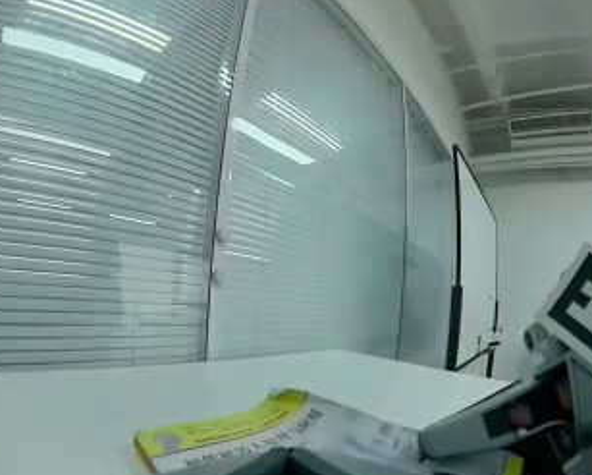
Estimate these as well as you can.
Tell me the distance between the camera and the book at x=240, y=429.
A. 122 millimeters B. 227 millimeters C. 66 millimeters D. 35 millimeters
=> B
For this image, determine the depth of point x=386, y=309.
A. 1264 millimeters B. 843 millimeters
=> A
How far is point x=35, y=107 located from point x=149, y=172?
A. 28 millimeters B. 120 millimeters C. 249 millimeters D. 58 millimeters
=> C
